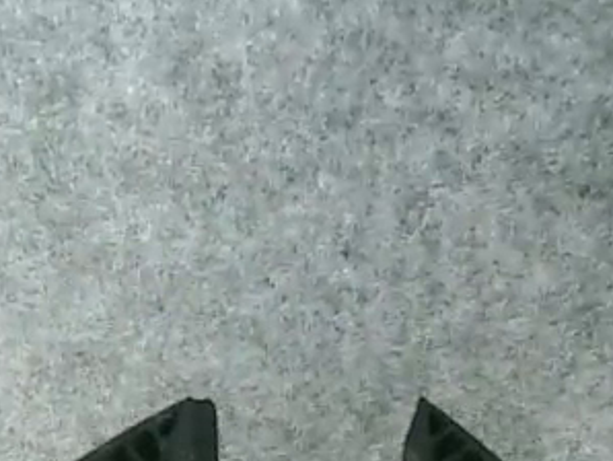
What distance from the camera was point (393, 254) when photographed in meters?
0.218

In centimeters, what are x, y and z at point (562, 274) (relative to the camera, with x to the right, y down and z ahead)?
(6.0, 1.1, 22.0)

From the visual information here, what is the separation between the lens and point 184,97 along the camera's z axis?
20.4cm

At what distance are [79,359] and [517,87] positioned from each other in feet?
0.399

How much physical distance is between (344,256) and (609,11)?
77mm

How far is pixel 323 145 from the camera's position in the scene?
0.683 feet

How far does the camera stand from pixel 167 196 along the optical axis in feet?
0.696

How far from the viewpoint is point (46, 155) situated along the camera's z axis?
0.684ft

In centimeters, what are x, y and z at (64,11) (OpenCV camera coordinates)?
(-5.1, -4.6, 19.8)

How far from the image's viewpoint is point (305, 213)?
21.4 cm

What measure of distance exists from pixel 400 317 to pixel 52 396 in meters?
0.089

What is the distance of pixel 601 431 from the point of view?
236 millimetres

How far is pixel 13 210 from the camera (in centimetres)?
21.3

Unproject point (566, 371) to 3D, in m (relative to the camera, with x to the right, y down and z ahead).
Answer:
(0.064, 0.035, 0.229)

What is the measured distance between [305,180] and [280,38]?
32 mm

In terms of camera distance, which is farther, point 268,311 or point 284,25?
point 268,311

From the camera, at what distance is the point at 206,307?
22.2 centimetres

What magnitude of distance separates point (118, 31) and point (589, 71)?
101mm

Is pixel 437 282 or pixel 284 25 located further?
pixel 437 282

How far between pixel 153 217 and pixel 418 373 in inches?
2.98

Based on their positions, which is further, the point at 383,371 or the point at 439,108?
the point at 383,371
